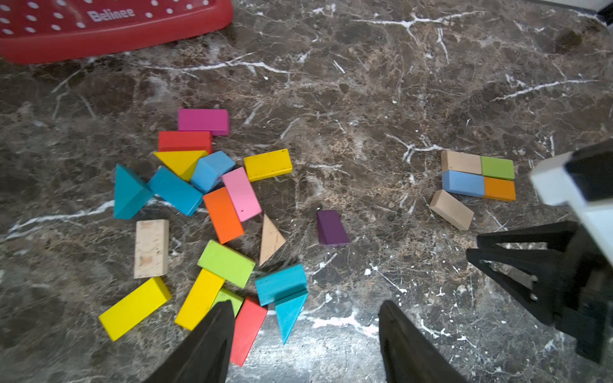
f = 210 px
In 3D, how far are the fingertips from the bare brick, in m? The straight-line distance between the gripper tips and the bare brick is 0.310 metres.
Ignoring left-right and up-down, how far ahead of the fingers along the gripper's axis is the building blocks, in m? Along where the gripper points, the separation between its tips and the building blocks is 0.159 metres.
How far is the building blocks laterally from where the fingertips are, in m? Measured sideways from the fingers, the position of the building blocks is 0.111 metres left.
